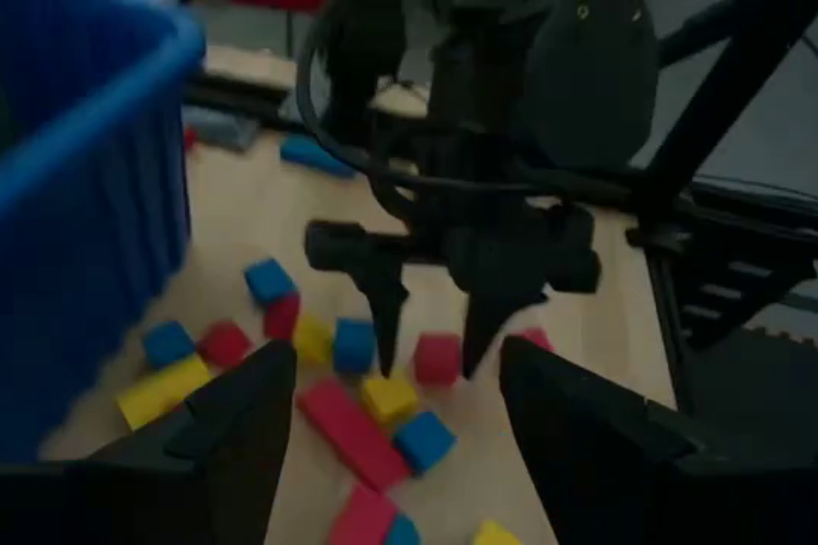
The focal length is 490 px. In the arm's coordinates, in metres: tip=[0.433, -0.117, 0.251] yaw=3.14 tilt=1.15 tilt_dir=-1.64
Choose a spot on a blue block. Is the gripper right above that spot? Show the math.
Blue block: at (424, 439)
Where the gripper would land: below the picture
Error right in the picture ≈ 0.068 m
Error up in the picture ≈ 0.093 m
Picture right, in the arm's axes = (cos(yaw), sin(yaw)) = (cos(3.14), sin(3.14)) = (-1.000, 0.002)
Picture up, in the arm's axes = (-sin(yaw), cos(yaw)) = (-0.002, -1.000)
Move = error right × picture right + error up × picture up = 0.068 × (-1.000, 0.002) + 0.093 × (-0.002, -1.000) = (-0.068, -0.093) m
Goal = tip + move = (0.433, -0.117) + (-0.068, -0.093) = (0.365, -0.210) m
Length of the move = √((-0.068)² + (-0.093)²) = 0.115 m
Lined up (within 0.02 m)? 0.115 ≥ 0.02, so no
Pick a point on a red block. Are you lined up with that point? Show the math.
Red block: at (368, 453)
Where the gripper would land: below the picture
Error right in the picture ≈ 0.032 m
Error up in the picture ≈ 0.088 m
Picture right, in the arm's axes = (cos(yaw), sin(yaw)) = (cos(3.14), sin(3.14)) = (-1.000, 0.002)
Picture up, in the arm's axes = (-sin(yaw), cos(yaw)) = (-0.002, -1.000)
Move = error right × picture right + error up × picture up = 0.032 × (-1.000, 0.002) + 0.088 × (-0.002, -1.000) = (-0.032, -0.088) m
Goal = tip + move = (0.433, -0.117) + (-0.032, -0.088) = (0.401, -0.205) m
Length of the move = √((-0.032)² + (-0.088)²) = 0.094 m
Lined up (within 0.02 m)? 0.094 ≥ 0.02, so no
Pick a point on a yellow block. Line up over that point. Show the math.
Yellow block: at (165, 386)
Where the gripper would land: below the picture
Error right in the picture ≈ -0.110 m
Error up in the picture ≈ 0.122 m
Picture right, in the arm's axes = (cos(yaw), sin(yaw)) = (cos(3.14), sin(3.14)) = (-1.000, 0.002)
Picture up, in the arm's axes = (-sin(yaw), cos(yaw)) = (-0.002, -1.000)
Move = error right × picture right + error up × picture up = -0.110 × (-1.000, 0.002) + 0.122 × (-0.002, -1.000) = (0.110, -0.122) m
Goal = tip + move = (0.433, -0.117) + (0.110, -0.122) = (0.543, -0.239) m
Length of the move = √(0.110² + (-0.122)²) = 0.164 m
Already lined up (within 0.02 m)? 0.164 ≥ 0.02, so no
